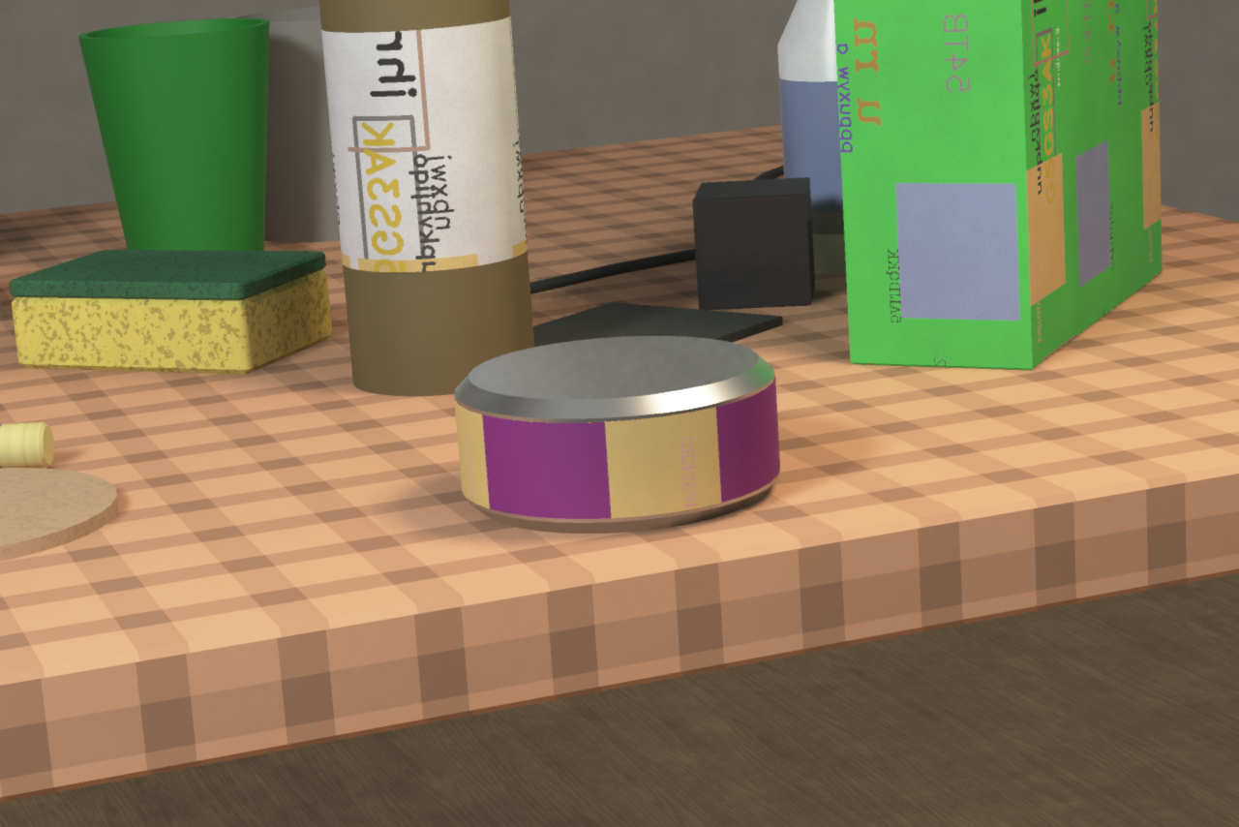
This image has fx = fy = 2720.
the cube near x=754, y=244 / the cup near x=184, y=130 distance (m) = 0.258
deeper of the sponge near x=171, y=311 and point x=520, y=406 = sponge near x=171, y=311
nearer to lens (the cube near x=754, y=244 / the can near x=618, y=434) = can
deeper of the cup near x=184, y=130 and point x=1080, y=326 = cup near x=184, y=130
